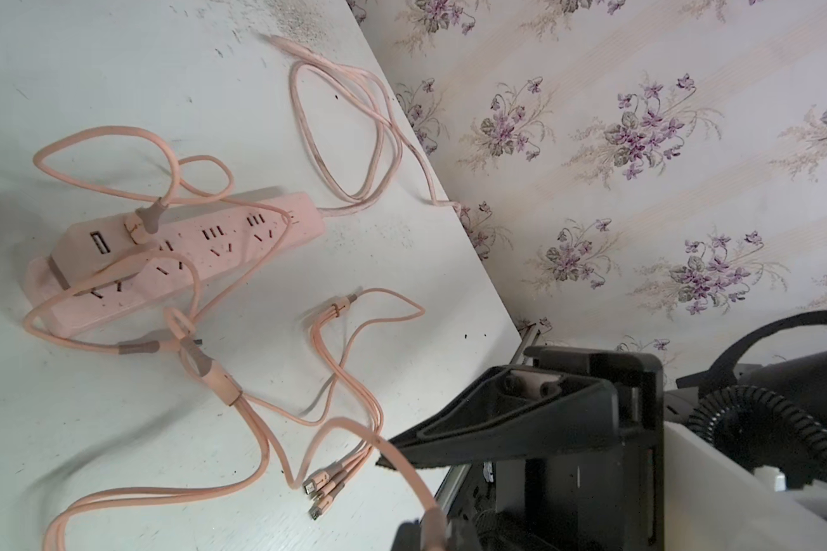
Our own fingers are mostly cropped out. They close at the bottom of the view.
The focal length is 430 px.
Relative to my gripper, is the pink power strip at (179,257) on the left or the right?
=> Left
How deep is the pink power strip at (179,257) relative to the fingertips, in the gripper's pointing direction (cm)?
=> About 22.3 centimetres
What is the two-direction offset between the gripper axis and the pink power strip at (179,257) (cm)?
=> 18.4 centimetres to the left, 2.3 centimetres down
